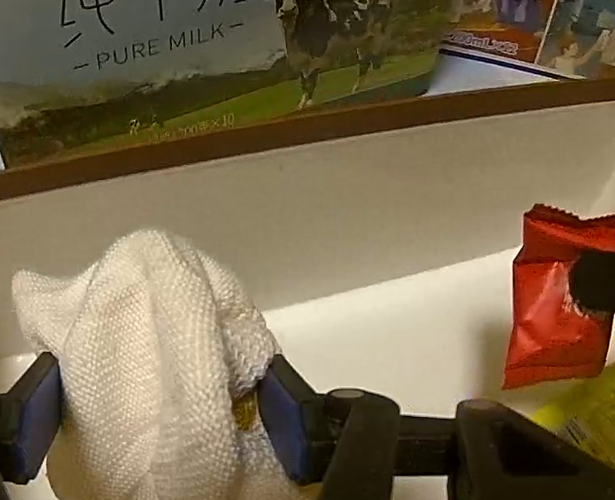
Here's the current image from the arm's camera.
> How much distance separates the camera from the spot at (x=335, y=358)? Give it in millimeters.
280 mm
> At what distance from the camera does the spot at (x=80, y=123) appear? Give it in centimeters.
27.2 cm
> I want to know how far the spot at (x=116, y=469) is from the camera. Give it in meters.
0.120 m
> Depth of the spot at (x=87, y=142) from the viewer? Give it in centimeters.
28.2 cm
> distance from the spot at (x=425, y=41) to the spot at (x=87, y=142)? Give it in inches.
8.5 in
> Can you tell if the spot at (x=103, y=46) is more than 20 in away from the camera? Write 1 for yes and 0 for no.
0
